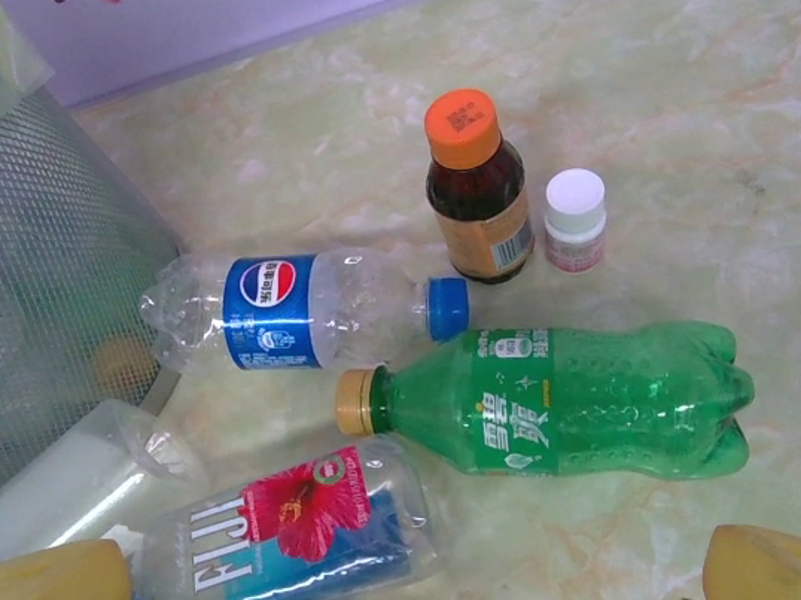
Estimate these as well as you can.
If the gripper ignored the item closer to the image's top edge, which of the green bottle at pixel (579, 402) or the flower-labelled bottle at pixel (289, 551) would it pick?
The flower-labelled bottle.
To grab the white-capped vial at pixel (575, 224), should the gripper move toward the right or left side of the image?
Right.
Which side of the blue-capped bottle at pixel (295, 308) is the inner side, facing the white-capped vial at pixel (575, 224), in the image, right or left?
Right.
From the camera's view, which side of the green bottle at pixel (579, 402) faces away from the blue-capped bottle at pixel (295, 308), left or right, so a sideways reach there won't hit the blue-capped bottle at pixel (295, 308)?
Right.
Which direction, right or left as seen by the camera, moves the brown vial at pixel (474, 186) horizontally farther from the flower-labelled bottle at pixel (289, 551)?
Right.
Which side of the image is free of the green bottle at pixel (579, 402), right or left?
Left.
